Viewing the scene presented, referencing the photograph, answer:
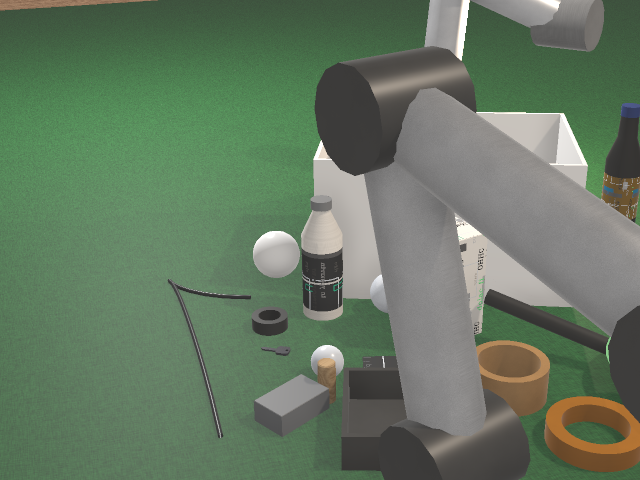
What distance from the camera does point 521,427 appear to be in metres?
0.742

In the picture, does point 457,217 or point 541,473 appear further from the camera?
point 457,217

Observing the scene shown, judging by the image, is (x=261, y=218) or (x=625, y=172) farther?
(x=261, y=218)

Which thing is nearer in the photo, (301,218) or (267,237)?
(267,237)

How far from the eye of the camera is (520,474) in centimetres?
74.9

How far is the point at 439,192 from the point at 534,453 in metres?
0.481

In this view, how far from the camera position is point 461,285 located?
710 mm

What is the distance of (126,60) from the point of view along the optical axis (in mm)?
2889

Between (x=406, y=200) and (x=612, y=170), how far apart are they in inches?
35.73

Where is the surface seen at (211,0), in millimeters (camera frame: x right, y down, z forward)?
(-483, -1066, 3972)

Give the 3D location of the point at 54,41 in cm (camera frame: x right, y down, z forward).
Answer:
(-95.0, -71.0, 319.4)

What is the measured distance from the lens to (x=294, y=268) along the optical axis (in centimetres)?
140.7

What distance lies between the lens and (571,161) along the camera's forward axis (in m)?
1.330

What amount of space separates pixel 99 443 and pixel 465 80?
62.0 centimetres

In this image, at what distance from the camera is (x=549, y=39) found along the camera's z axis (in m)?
1.583

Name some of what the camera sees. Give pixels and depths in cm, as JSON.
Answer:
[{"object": "block", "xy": [291, 405], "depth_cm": 104.7}]

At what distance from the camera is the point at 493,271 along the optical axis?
4.287 feet

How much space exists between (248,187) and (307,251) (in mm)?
570
